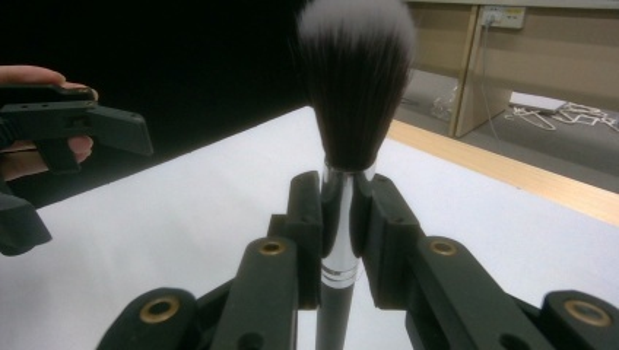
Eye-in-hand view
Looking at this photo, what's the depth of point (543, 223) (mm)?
323 millimetres.

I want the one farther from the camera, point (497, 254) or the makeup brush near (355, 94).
Point (497, 254).

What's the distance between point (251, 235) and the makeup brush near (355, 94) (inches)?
11.5 inches.

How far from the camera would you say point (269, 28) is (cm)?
112.6 centimetres.

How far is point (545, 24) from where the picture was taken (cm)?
123.5 centimetres.

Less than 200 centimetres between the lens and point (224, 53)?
Yes.

